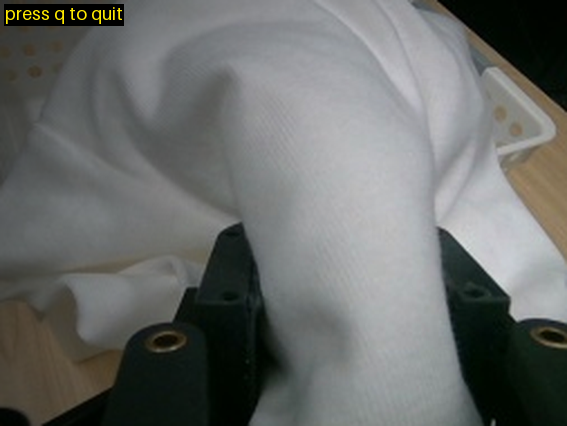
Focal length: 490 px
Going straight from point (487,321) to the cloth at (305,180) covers 34 millimetres.
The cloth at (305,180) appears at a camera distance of 72 millimetres.
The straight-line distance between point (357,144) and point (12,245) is 75 millimetres.
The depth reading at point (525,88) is 466 millimetres.
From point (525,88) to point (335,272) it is 474 millimetres.
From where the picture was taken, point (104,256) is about 107 millimetres away.
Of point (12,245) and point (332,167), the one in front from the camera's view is point (332,167).
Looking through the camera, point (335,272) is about 68 millimetres away.
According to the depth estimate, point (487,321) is 71 millimetres from the camera.
